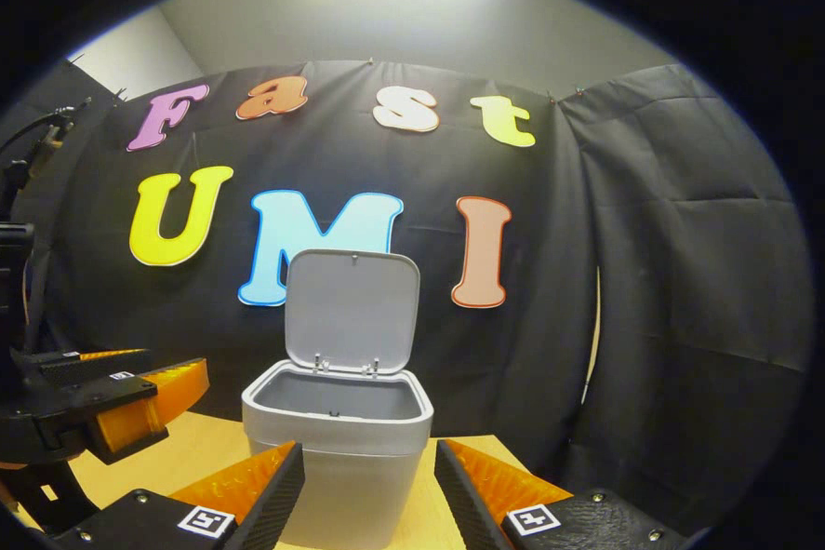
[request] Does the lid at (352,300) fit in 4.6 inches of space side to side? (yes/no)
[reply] no
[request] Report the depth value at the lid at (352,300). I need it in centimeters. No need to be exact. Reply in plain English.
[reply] Seen from the camera, the lid at (352,300) lies at a depth of 42 centimeters.
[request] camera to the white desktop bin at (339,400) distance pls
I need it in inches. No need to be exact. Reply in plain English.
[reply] The camera is separated from the white desktop bin at (339,400) by 17 inches.
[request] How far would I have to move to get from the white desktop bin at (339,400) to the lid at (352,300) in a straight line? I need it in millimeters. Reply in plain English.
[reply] The white desktop bin at (339,400) and the lid at (352,300) sit about 174 millimeters from each other.
